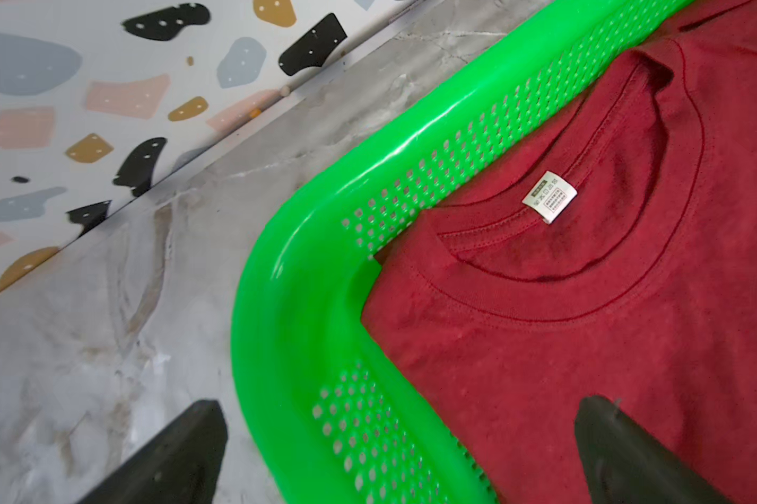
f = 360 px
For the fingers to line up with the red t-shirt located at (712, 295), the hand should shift 6 inches to the right.
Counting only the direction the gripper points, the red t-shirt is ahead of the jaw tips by 3 inches.
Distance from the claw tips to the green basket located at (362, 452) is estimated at 3 inches.
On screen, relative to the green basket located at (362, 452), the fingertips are higher.
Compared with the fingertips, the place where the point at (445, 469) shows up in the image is lower.
